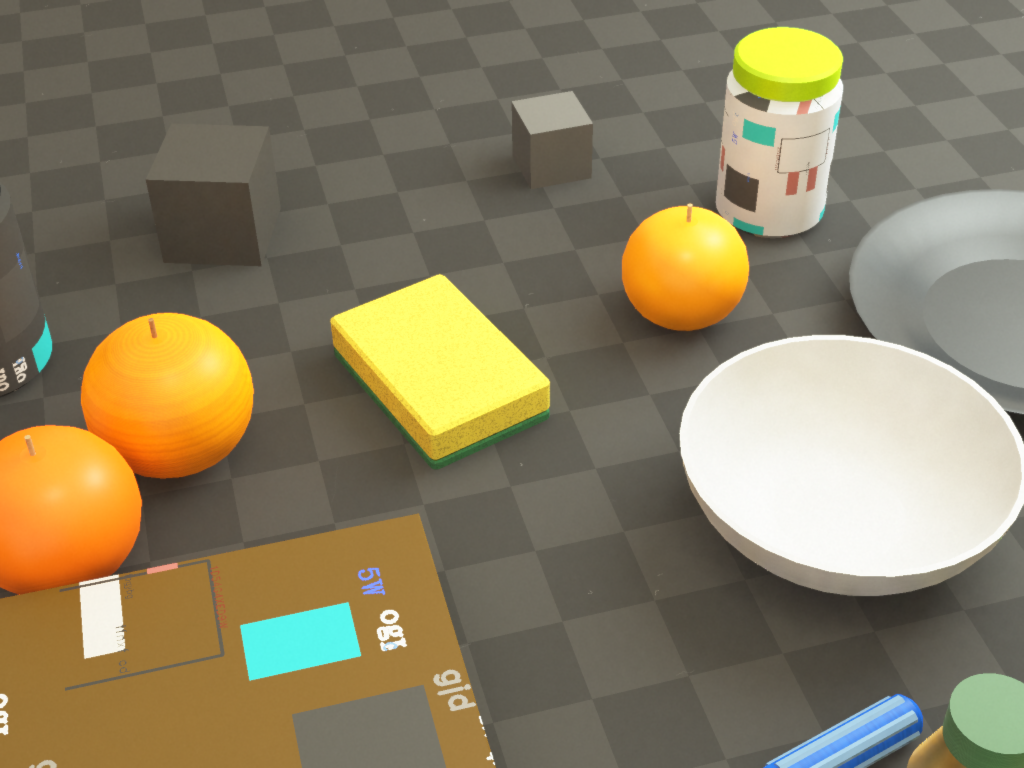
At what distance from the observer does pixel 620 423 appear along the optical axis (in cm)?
75.2

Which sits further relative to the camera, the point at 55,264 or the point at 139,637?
the point at 55,264

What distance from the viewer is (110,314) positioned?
823 millimetres

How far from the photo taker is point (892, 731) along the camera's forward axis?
1.943 ft

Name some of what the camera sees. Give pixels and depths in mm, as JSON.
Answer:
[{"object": "sponge", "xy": [440, 370], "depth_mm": 744}, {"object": "jar", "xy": [779, 132], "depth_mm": 812}]

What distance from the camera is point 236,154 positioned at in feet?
2.743

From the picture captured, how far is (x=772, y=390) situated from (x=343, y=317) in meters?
0.224

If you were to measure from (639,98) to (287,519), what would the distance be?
1.382 feet

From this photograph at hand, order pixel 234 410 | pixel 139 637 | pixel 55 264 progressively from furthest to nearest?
pixel 55 264
pixel 234 410
pixel 139 637

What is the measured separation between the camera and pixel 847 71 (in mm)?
1005

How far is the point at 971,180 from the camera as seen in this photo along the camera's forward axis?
35.72 inches

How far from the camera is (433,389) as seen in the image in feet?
2.408

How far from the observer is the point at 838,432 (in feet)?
2.401

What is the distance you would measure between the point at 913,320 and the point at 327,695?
38.9 centimetres

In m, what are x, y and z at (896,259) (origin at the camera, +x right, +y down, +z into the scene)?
(0.214, -0.069, 0.827)

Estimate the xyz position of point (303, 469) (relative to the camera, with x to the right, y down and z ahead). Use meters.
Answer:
(-0.102, 0.042, 0.731)

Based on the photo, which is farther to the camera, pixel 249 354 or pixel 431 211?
pixel 431 211

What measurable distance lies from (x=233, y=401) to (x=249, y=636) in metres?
0.130
